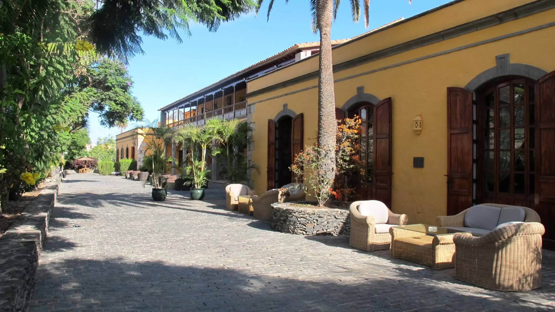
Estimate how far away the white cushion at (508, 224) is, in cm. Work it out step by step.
Opposite edges: (493, 229), (523, 222)
Actual span ≈ 37.0 cm
Span in pixels = √((523 − 493)² + (229 − 222)²) = 31 px
Focal length ≈ 420 px
Distance = focal length × actual span / span in pixels = 420 × 37.0 / 31 = 501.3 cm
